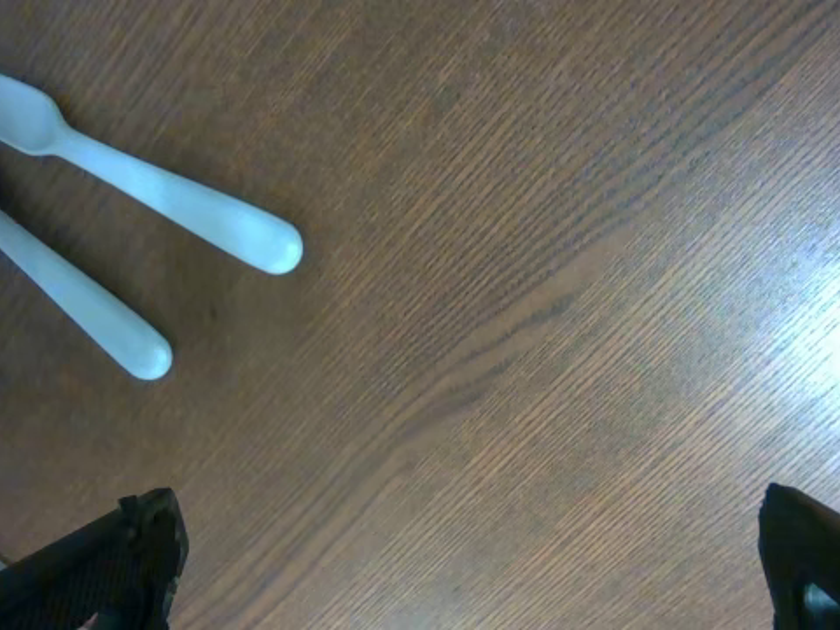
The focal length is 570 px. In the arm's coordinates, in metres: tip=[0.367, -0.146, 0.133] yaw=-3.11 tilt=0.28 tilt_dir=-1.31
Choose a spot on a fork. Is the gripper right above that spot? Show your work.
Fork: at (20, 119)
Going straight down, the gripper lands at: (481, 345)
Gap right in the image ≈ -0.183 m
Gap up in the image ≈ 0.091 m
Image right, in the arm's axes = (cos(yaw), sin(yaw)) = (cos(-3.11), sin(-3.11)) = (-1.000, -0.032)
Image up, in the arm's axes = (-sin(yaw), cos(yaw)) = (0.032, -1.000)
Move = gap right × image right + gap up × image up = -0.183 × (-1.000, -0.032) + 0.091 × (0.032, -1.000) = (0.186, -0.085) m
Goal = tip + move = (0.367, -0.146) + (0.186, -0.085) = (0.553, -0.231) m
Distance to move = √(0.186² + (-0.085)²) = 0.205 m
Lined up (within 0.02 m)? 0.205 ≥ 0.02, so no
